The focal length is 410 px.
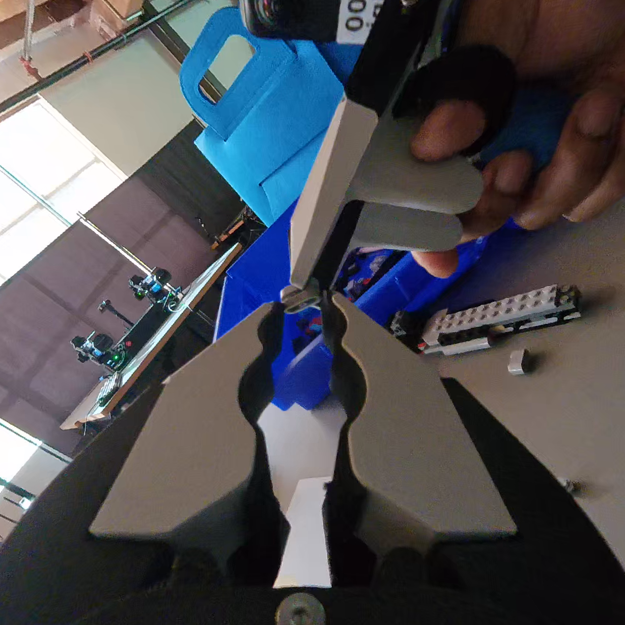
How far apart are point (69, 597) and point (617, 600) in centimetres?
7.5

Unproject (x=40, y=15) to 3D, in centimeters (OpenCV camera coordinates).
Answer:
(-255.5, -274.1, 397.1)

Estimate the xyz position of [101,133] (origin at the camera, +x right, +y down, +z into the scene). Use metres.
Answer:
(-2.141, -1.773, 4.204)

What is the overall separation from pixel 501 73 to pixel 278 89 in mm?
475

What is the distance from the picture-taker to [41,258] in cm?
344.1

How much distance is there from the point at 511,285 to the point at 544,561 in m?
0.259

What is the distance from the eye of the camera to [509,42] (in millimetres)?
156

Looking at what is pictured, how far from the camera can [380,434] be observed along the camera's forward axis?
0.080 m

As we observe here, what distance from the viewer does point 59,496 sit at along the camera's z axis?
6.5cm

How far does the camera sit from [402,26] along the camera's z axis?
145 mm

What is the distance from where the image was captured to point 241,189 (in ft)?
2.342

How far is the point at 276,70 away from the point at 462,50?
465 millimetres

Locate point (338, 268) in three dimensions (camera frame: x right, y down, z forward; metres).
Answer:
(0.010, -0.016, 0.160)

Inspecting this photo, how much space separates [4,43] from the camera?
3.700 meters

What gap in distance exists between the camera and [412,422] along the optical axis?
0.083 meters

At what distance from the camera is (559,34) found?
0.158m
